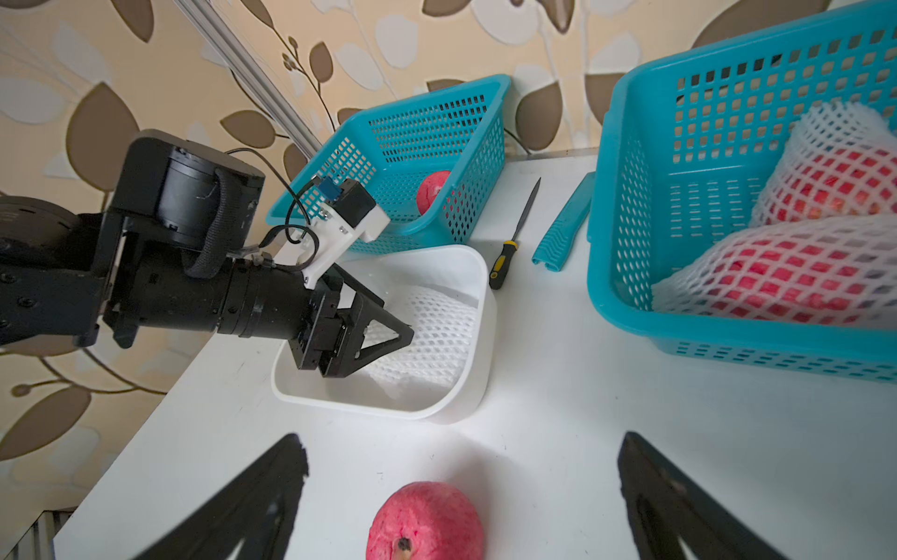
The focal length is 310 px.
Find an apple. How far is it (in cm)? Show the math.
Pixel: (425, 526)
Edges: (373, 520), (480, 520)
Size in the image = 480 - 373 = 107 px
Actual size: about 7.3 cm
Distance = focal length * actual size / size in the image = 310 * 7.3 / 107 = 21.1 cm
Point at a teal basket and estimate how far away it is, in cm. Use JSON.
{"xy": [705, 111], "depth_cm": 29.2}
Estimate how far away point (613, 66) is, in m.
0.36
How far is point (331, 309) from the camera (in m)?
0.26
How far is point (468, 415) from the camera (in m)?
0.28
